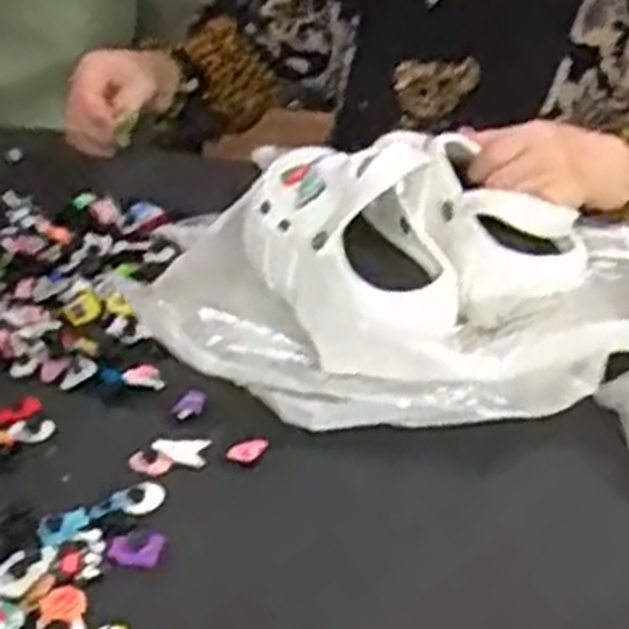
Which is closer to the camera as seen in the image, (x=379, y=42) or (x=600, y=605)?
(x=600, y=605)

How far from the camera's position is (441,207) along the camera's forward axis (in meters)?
0.75

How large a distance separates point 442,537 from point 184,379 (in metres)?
0.23

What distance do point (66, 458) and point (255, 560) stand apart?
15.8 cm

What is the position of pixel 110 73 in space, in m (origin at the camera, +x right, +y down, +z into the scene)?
(-0.183, -0.218, 0.938)

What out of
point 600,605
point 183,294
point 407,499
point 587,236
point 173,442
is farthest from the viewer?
point 587,236

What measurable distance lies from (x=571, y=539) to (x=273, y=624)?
0.582ft

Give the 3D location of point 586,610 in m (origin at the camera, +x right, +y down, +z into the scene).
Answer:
(0.146, 0.160, 0.526)

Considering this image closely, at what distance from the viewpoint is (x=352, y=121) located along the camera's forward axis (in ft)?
3.80

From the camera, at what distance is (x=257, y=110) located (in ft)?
3.82

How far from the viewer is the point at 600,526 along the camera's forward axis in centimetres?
57.3

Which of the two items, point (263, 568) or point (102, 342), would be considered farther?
point (102, 342)

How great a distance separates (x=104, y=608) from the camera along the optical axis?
53.6cm

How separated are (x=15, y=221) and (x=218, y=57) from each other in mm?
331

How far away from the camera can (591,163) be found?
782mm

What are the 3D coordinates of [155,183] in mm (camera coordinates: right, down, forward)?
(-167, -139, 1092)

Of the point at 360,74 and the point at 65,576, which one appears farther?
the point at 360,74

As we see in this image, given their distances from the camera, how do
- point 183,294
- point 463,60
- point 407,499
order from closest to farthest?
point 407,499
point 183,294
point 463,60

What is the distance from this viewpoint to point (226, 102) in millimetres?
1110

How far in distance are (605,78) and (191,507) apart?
0.64m

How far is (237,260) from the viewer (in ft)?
2.61

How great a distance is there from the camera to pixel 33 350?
73.7cm

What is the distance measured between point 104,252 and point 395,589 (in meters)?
0.43
